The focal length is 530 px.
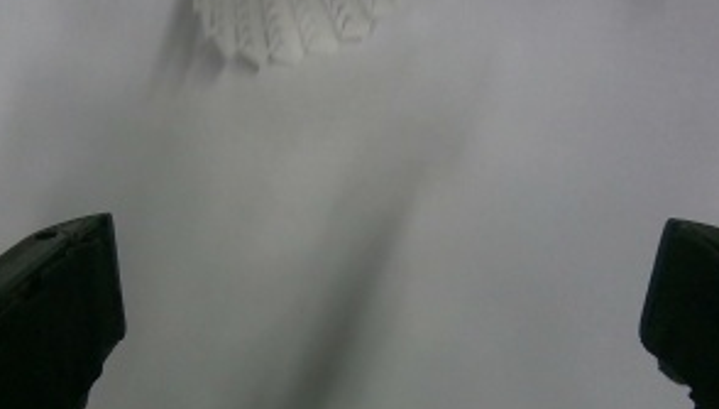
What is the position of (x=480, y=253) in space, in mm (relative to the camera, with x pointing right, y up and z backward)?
(41, -17, -183)

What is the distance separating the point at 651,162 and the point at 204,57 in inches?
6.26

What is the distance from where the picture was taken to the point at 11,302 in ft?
0.205

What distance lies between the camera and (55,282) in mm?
70

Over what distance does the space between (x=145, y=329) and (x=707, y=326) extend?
0.498 ft

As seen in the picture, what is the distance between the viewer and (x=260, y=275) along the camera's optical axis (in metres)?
0.174

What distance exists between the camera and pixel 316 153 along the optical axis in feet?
0.582

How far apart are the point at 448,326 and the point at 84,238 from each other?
5.14 inches

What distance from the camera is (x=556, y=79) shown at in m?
0.189

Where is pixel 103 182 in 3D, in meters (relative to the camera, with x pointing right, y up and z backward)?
(-0.083, 0.007, -0.168)

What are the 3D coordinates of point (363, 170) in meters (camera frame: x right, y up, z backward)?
(0.001, 0.011, -0.179)

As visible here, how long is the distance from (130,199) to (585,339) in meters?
0.162

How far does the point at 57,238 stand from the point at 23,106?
4.55 inches

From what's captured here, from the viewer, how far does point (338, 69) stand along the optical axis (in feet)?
0.588

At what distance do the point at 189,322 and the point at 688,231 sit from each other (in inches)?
5.57

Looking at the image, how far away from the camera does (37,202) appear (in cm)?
16.5

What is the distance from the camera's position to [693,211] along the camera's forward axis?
194 millimetres

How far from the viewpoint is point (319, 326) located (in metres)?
0.176
